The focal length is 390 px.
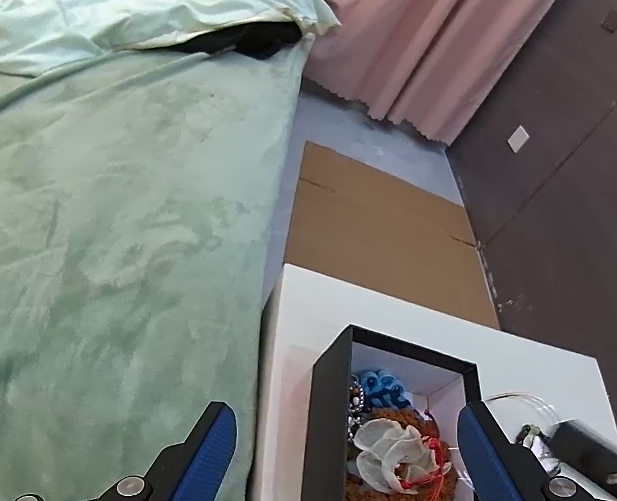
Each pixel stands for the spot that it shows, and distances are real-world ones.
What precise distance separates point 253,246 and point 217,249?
3.5 cm

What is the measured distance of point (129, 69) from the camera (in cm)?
45.6

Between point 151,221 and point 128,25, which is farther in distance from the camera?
point 128,25

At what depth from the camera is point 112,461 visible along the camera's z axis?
0.589 ft

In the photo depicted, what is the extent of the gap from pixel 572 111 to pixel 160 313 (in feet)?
4.344

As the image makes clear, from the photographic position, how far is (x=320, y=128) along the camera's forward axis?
1481mm

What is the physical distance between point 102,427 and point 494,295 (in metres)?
1.212

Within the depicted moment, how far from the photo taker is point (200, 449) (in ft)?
0.279

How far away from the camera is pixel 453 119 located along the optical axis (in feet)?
5.262

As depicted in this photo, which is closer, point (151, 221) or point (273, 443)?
point (273, 443)

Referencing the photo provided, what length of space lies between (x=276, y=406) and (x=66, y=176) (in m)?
0.269

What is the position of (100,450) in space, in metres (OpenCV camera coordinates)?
(-0.123, 0.108, 0.181)

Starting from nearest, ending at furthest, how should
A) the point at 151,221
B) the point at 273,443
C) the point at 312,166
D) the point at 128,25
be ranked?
the point at 273,443, the point at 151,221, the point at 128,25, the point at 312,166

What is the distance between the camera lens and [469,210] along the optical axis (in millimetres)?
1451

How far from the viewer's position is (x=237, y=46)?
23.77 inches

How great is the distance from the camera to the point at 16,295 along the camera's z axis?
0.711 feet

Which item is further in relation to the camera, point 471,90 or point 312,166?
point 471,90

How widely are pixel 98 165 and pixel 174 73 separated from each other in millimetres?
234

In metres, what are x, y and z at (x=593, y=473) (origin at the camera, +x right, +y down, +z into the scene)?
(0.100, 0.076, 0.095)

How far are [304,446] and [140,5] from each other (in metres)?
0.619

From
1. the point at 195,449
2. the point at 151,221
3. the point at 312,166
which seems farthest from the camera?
the point at 312,166

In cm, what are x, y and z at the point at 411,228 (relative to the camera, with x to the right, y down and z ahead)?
(32.9, -7.4, 124.4)

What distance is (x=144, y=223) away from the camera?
30.3 centimetres
